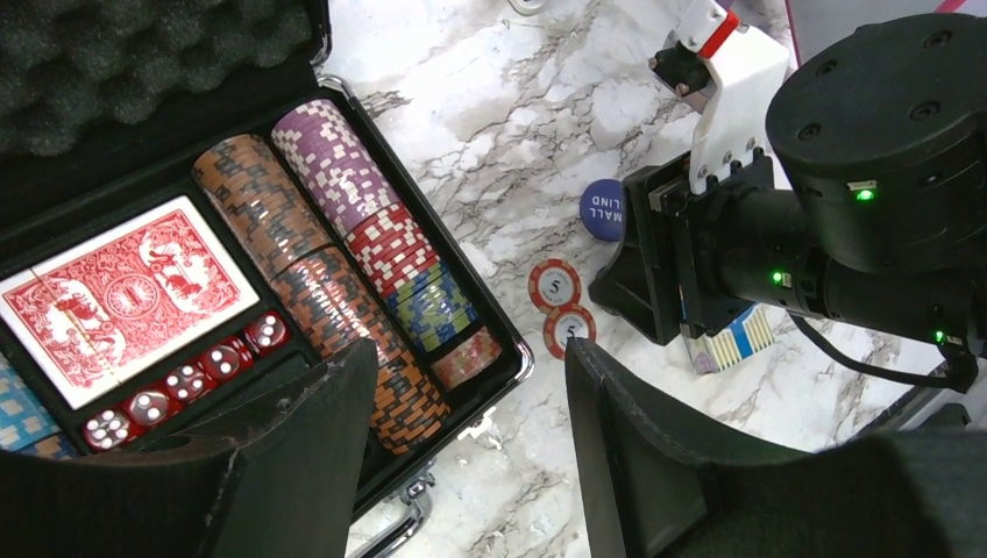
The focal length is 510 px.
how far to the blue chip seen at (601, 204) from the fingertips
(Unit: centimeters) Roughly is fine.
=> about 25 cm
